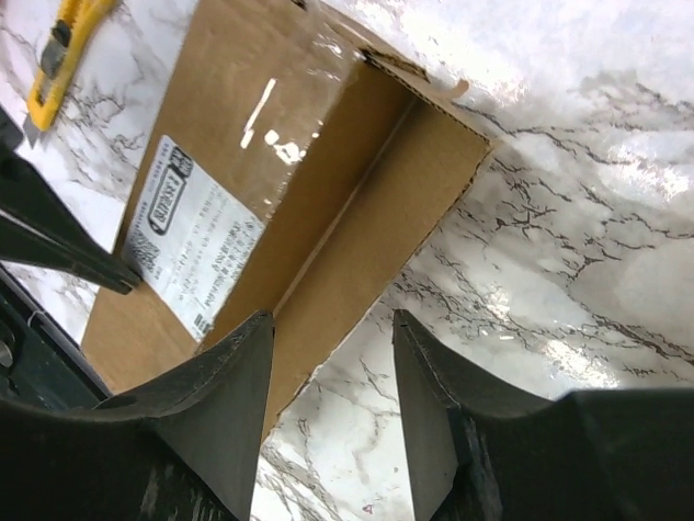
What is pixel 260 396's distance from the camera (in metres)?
0.12

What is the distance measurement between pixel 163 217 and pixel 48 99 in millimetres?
196

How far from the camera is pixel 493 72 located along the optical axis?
18.9 centimetres

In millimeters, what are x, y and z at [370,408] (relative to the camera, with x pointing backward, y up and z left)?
(-264, -91, -14)

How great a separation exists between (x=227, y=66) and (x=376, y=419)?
0.21m

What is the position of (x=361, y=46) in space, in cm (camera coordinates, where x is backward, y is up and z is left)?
(-13.8, 6.9, -0.5)

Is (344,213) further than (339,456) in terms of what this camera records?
No

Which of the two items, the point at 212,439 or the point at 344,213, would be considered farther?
the point at 344,213

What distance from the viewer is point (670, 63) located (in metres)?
0.16

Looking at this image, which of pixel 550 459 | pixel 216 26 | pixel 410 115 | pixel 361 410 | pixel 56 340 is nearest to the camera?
pixel 550 459

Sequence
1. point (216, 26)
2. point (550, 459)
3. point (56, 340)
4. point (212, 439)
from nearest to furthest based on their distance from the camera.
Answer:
point (550, 459) → point (212, 439) → point (216, 26) → point (56, 340)

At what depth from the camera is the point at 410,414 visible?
10.6 cm

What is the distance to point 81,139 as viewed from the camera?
31.8 centimetres

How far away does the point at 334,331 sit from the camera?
0.20 metres

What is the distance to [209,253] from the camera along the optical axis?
189 mm

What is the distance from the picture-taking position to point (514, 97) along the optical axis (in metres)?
0.19

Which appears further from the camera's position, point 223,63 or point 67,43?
point 67,43

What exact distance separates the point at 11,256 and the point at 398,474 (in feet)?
0.77

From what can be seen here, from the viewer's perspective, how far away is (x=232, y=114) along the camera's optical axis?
166 mm

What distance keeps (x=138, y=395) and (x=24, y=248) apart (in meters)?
0.13

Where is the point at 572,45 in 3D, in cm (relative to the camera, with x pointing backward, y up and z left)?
(-17.4, 8.8, -9.2)

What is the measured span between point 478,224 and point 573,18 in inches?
3.65

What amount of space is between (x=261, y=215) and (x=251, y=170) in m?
0.02
